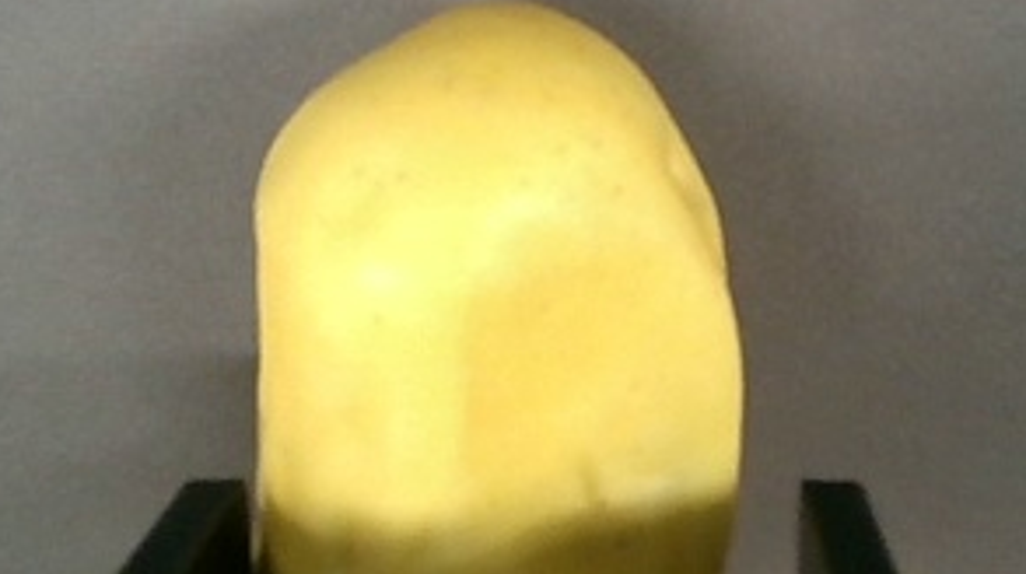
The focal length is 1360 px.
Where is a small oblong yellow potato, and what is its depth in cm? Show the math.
Location: (495, 299)
Endpoints: (259, 426), (739, 420)
Apparent span = √((739 - 259)² + (426 - 420)²) = 480 px
Real span ≈ 5.0 cm
Depth = focal length × real span / apparent span = 1360 × 5.0 / 480 = 14.2 cm
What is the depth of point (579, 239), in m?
0.135
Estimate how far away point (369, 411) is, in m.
0.133
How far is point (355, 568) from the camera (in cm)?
13.6
